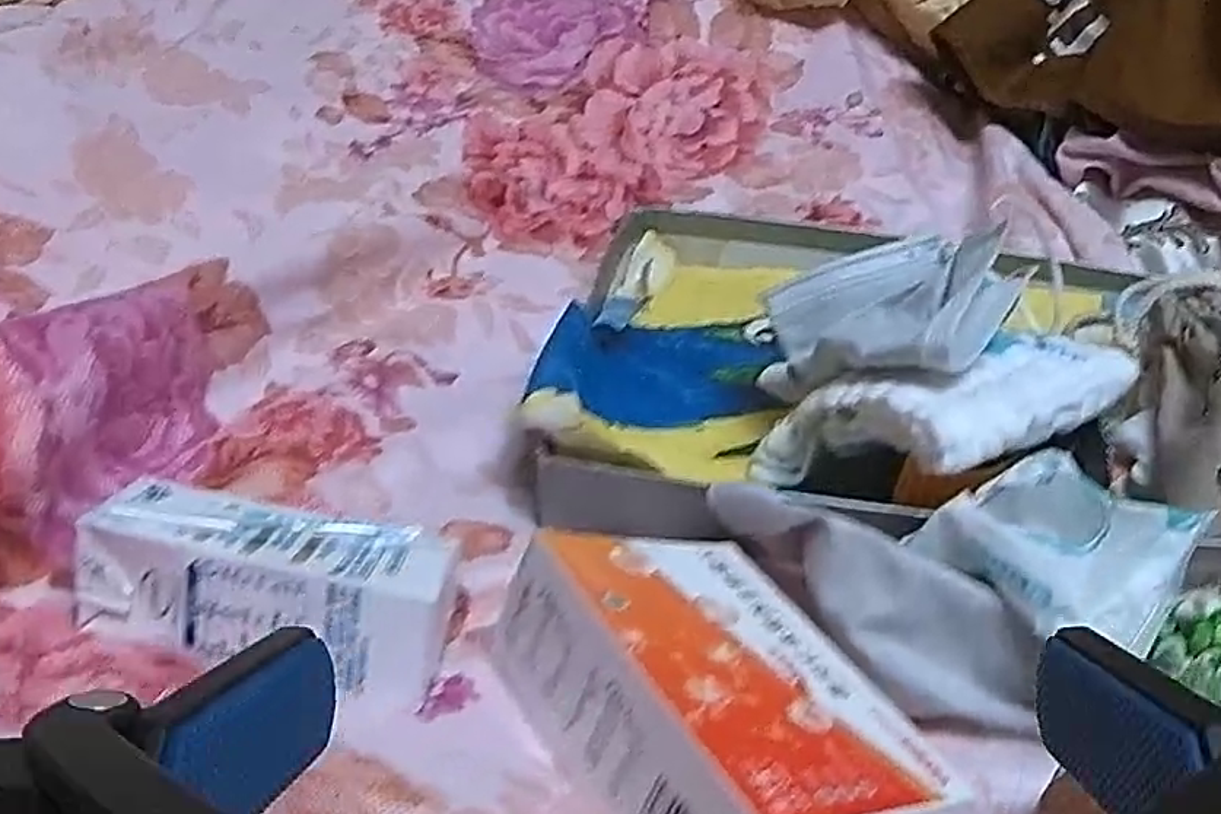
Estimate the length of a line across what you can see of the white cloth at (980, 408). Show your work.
Physical span: about 16.2 cm
Edges: (750, 464), (1138, 370)
Span in the image = sqrt((1138 - 750)^2 + (464 - 370)^2) = 399 px
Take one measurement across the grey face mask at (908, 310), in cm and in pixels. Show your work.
Physical span: about 10.4 cm
Edges: (772, 330), (1019, 295)
Span in the image = sqrt((1019 - 772)^2 + (330 - 295)^2) = 249 px
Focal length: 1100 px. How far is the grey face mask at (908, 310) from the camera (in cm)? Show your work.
Depth = focal length * physical span / span in the image = 1100 * 10.4 / 249 = 45.9 cm
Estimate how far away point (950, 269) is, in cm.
43.4
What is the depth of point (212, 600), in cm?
28.5
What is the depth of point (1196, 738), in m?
0.09
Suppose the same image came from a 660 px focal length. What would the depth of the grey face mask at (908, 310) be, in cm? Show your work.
Depth = focal length * physical span / span in the image = 660 * 10.4 / 249 = 27.6 cm
